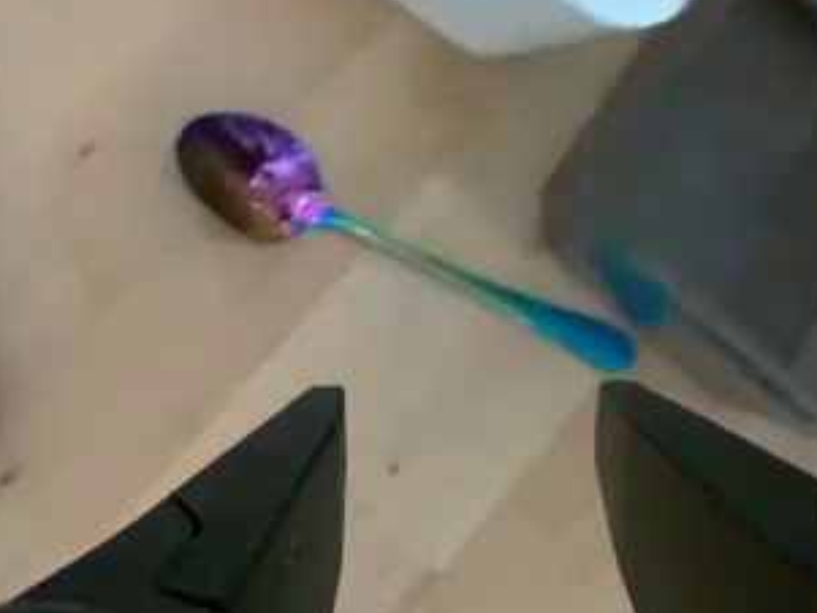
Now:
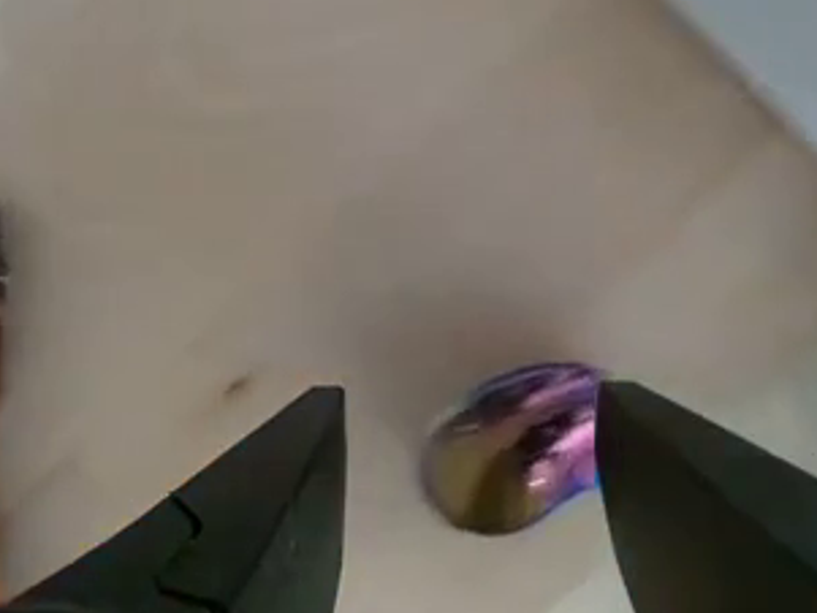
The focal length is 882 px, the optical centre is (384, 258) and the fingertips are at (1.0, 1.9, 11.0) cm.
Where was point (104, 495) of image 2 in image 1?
[13, 215]
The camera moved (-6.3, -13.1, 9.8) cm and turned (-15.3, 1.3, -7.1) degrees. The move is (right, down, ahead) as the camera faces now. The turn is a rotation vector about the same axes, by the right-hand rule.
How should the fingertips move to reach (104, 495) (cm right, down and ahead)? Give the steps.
In image 1: (13, 215)
Lens distortion: small
With the camera's turn undone = (13, 215) rotated by (15.3, -1.3, 7.1) degrees = (-9, -83)
Disparity in y = -83 - 495 = -578 px
Pixels from centre = -83 - 258 = -341 px
Depth = (focal length * move down - pixels from centre * move ahead) / disparity = (882 * (-13.1) - (-341) * 9.8) / (-578) = (-11554.2 - (-3341.8)) / (-578) = -8212.4 / (-578) = 14.2 cm
Right of the camera = (x - centre x) * depth / focal length = (104 - 384) * 14.2 / 882 = -4.5 cm
Down from the camera = (y - centre y) * depth / focal length = (495 - 258) * 14.2 / 882 = 3.8 cm
Offset = (right, down, depth) - fingertips = (-4.5, 3.8, 14.2) - (1.0, 1.9, 11.0) = (-5.5, 1.9, 3.2) cm
Would closing now pinch that exact spot? no
